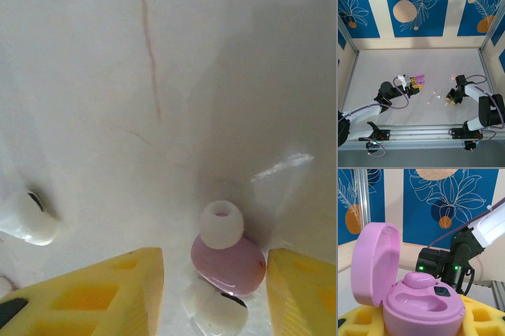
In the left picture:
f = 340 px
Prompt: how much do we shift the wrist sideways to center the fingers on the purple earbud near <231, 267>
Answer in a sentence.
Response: That's 0.4 cm right.

